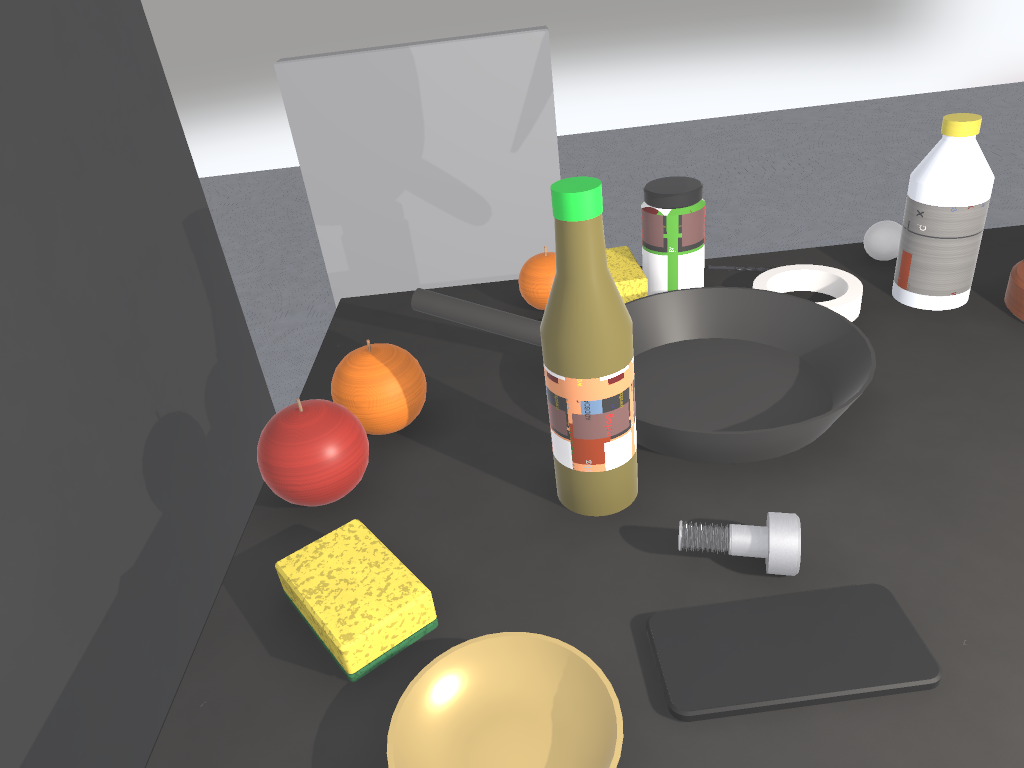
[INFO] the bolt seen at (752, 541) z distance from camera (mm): 478
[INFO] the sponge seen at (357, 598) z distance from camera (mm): 467
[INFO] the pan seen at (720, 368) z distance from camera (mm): 691
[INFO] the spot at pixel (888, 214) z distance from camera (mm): 3230
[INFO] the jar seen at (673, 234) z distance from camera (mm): 765
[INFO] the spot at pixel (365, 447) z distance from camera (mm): 584
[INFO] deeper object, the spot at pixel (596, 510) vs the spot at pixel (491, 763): spot at pixel (596, 510)
